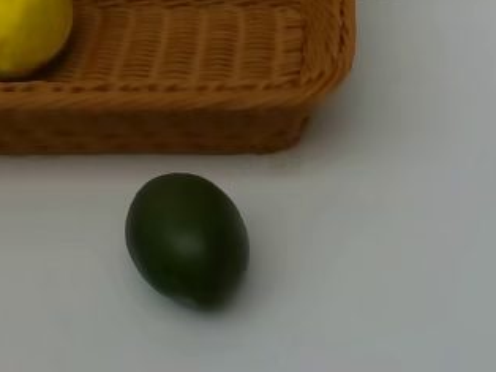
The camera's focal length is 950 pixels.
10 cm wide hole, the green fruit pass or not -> Yep
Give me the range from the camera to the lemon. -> 59.6 cm
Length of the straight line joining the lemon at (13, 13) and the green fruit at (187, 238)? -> 23.2 cm
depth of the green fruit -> 45.8 cm
